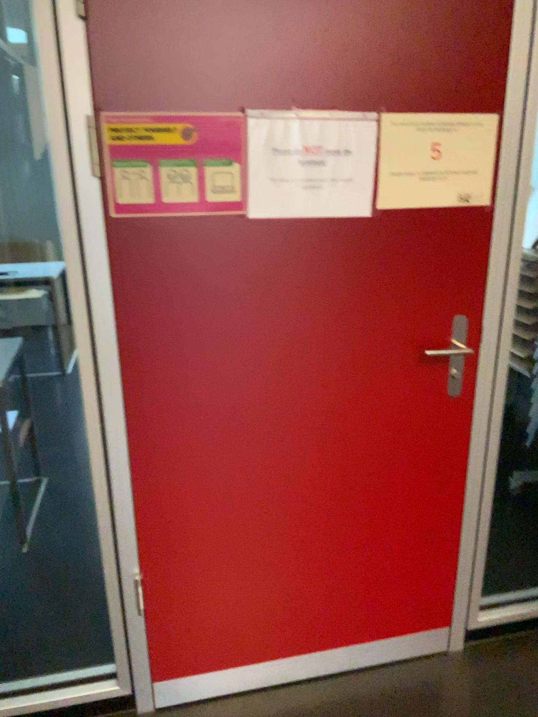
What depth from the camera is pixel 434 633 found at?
191 centimetres

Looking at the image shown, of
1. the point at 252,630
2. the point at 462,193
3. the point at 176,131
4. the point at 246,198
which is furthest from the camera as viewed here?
the point at 252,630

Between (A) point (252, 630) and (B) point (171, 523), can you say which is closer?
(B) point (171, 523)

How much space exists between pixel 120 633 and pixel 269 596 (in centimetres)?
42

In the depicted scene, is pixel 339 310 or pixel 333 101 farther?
pixel 339 310

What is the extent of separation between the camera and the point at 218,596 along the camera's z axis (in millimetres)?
1693

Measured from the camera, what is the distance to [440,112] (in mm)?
1403

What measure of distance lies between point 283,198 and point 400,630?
4.50 feet

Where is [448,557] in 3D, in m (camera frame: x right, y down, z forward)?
(0.55, 0.63, 1.84)

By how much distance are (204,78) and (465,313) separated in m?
0.87

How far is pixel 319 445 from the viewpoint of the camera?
1608mm

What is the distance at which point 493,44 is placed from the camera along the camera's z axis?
1.39 meters

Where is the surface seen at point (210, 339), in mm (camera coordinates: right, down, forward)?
(-139, -28, 1453)

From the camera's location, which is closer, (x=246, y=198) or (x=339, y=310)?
(x=246, y=198)

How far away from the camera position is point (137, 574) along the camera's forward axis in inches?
62.9

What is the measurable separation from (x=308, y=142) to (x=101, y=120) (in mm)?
450

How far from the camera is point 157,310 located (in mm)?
1404

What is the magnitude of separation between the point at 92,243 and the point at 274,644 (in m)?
1.27

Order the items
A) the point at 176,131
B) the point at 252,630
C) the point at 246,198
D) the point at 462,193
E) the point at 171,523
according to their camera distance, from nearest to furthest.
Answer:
the point at 176,131
the point at 246,198
the point at 462,193
the point at 171,523
the point at 252,630

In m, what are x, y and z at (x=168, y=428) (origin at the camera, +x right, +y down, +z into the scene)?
(-0.25, 0.19, 1.50)

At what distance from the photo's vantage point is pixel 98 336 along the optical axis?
1396 mm

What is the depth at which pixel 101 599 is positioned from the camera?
7.19 ft

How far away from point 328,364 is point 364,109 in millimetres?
611
